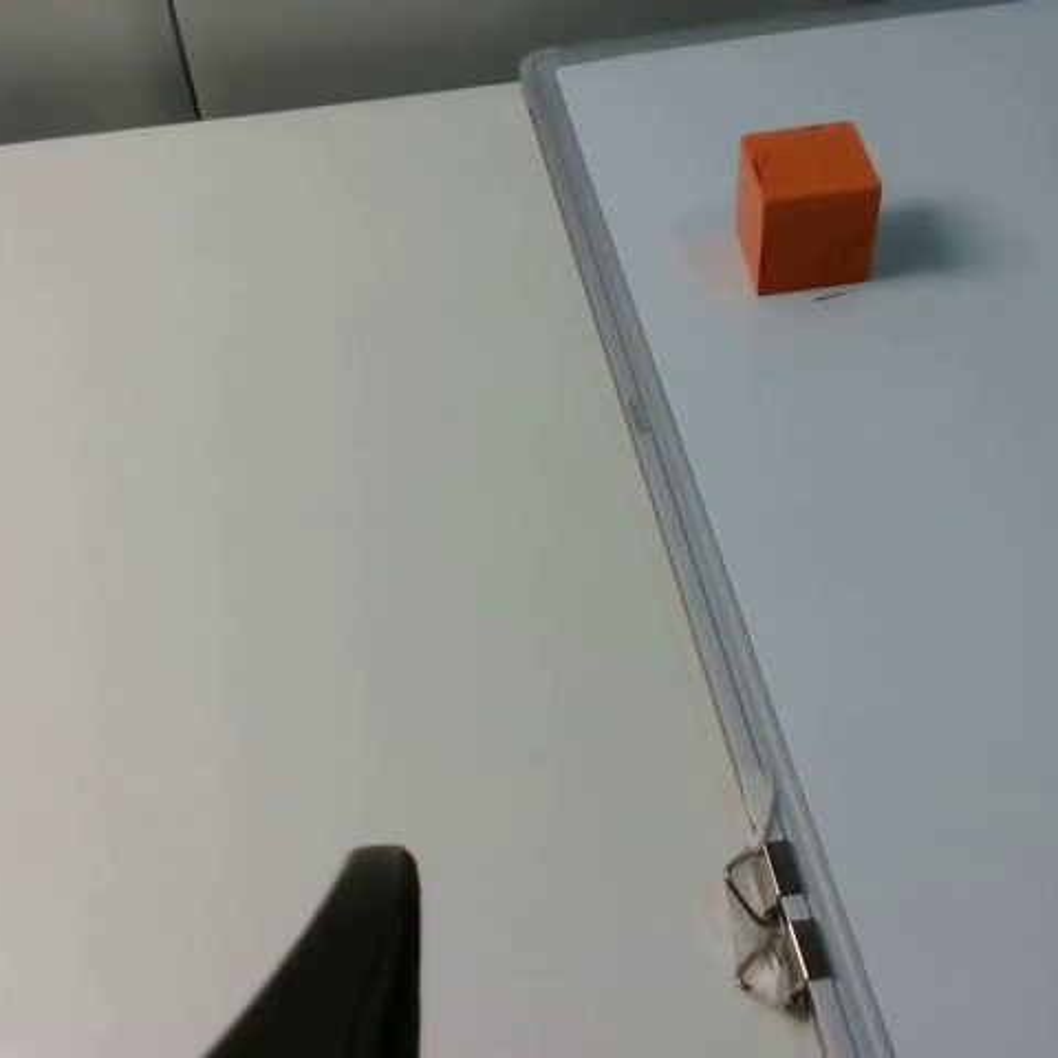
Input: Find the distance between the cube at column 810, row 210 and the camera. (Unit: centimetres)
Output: 56.9 cm
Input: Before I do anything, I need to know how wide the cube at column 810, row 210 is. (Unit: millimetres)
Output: 62 mm
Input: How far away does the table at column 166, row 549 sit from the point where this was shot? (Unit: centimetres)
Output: 53.8 cm
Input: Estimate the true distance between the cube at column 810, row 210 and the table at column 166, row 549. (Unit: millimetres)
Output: 301 mm
